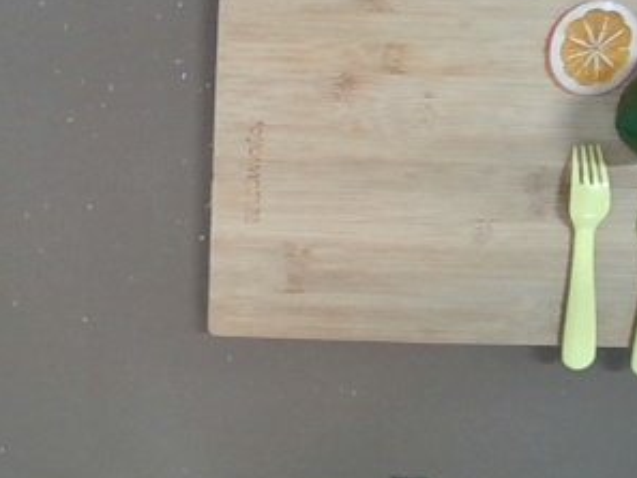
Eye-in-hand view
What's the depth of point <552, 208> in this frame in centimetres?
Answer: about 56.5 cm
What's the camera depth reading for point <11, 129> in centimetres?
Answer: about 52.1 cm
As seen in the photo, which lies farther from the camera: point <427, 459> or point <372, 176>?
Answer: point <427, 459>
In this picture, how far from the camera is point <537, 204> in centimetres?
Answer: about 56.3 cm
